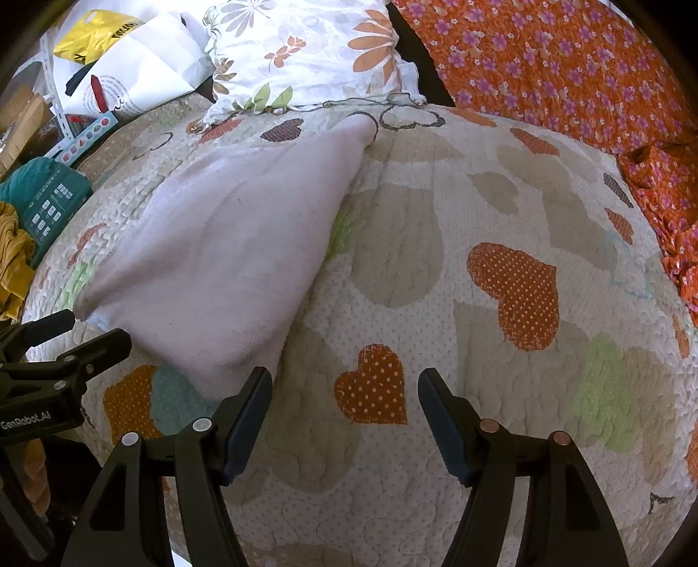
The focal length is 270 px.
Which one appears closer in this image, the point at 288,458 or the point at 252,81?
the point at 288,458

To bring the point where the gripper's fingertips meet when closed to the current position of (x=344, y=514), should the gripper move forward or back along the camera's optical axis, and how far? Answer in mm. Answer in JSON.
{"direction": "back", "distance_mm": 28}

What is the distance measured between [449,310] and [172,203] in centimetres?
24.0

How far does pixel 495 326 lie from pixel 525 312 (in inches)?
1.21

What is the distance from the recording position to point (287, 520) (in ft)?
0.329

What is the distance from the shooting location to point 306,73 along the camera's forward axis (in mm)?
335

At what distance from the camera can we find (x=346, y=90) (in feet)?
1.170

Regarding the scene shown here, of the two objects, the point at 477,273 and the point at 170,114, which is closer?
the point at 477,273

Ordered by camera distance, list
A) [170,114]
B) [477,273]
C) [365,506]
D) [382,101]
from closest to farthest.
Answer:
[365,506] < [477,273] < [382,101] < [170,114]

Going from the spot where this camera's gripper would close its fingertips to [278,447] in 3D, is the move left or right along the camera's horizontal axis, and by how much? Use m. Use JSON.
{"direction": "left", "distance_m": 0.036}

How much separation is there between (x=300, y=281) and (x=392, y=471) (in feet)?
0.363

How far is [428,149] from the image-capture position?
10.64 inches

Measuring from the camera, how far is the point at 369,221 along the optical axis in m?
0.206

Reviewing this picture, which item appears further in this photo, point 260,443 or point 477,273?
point 477,273

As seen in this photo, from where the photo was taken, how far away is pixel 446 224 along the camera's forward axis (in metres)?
0.205

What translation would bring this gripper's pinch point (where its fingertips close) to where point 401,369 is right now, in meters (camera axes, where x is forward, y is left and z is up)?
(0.014, -0.030, -0.002)

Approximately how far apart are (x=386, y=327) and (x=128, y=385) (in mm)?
197

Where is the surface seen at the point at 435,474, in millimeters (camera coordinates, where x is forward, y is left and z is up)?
(109, -46, -88)

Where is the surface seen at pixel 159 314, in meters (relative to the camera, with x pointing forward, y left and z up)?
(0.135, 0.113, -0.009)

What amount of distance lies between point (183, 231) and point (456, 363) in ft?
0.667

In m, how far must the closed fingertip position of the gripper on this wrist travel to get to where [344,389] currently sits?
0.015

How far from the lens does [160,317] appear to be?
133 mm

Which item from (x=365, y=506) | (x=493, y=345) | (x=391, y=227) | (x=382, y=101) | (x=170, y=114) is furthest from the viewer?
(x=170, y=114)

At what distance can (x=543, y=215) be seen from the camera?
0.691 ft

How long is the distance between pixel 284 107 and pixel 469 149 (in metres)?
0.329

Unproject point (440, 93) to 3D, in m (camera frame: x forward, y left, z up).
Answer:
(0.385, -0.188, 0.406)

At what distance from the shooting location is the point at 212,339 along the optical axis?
11.8cm
